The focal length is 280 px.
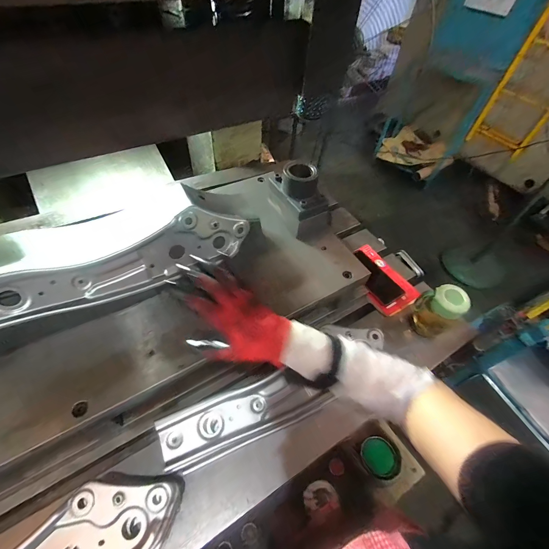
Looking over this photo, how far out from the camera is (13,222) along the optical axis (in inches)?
24.73

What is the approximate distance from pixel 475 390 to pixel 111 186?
1.338 m

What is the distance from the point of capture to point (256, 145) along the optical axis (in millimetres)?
928

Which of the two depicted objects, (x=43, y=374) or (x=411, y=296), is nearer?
(x=43, y=374)

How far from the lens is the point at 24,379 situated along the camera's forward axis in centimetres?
41.7

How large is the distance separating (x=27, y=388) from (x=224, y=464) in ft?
1.072

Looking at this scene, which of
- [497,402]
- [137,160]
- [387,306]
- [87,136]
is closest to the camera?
[87,136]

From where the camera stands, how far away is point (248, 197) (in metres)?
0.734

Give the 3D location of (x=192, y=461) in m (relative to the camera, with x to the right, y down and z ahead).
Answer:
(-0.131, 0.300, 0.450)

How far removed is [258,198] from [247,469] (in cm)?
59.5

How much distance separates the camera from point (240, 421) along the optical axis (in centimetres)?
47.6

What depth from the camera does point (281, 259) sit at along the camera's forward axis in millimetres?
576

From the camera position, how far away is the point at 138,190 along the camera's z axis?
0.948 metres

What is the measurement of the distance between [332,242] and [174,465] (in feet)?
1.631

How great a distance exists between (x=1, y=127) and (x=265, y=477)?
569mm

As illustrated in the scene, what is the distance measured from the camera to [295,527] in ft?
1.527

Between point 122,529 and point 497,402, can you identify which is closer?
point 122,529

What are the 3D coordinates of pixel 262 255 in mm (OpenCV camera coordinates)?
(-25, -40, 567)

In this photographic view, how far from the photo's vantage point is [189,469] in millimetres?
459

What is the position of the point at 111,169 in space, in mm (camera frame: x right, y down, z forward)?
(-613, -397, 1054)

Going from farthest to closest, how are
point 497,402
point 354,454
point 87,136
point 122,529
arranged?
point 497,402 → point 354,454 → point 122,529 → point 87,136

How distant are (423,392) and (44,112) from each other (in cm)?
50.3

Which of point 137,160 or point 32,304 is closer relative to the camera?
point 32,304
